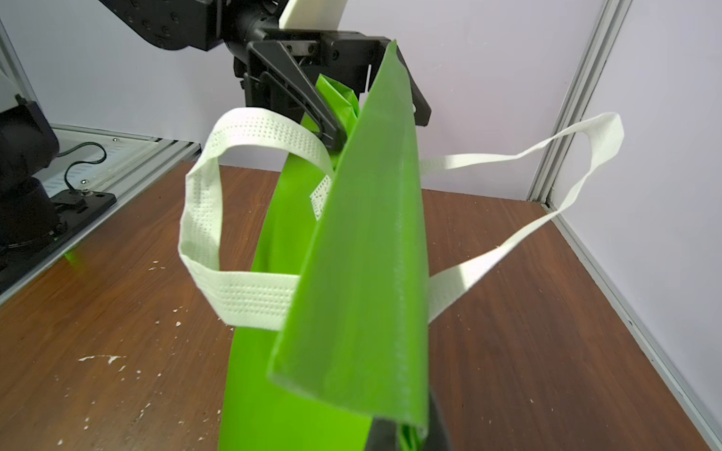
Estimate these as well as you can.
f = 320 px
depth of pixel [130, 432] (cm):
27.7
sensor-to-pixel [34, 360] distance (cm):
32.6
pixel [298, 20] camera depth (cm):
23.0
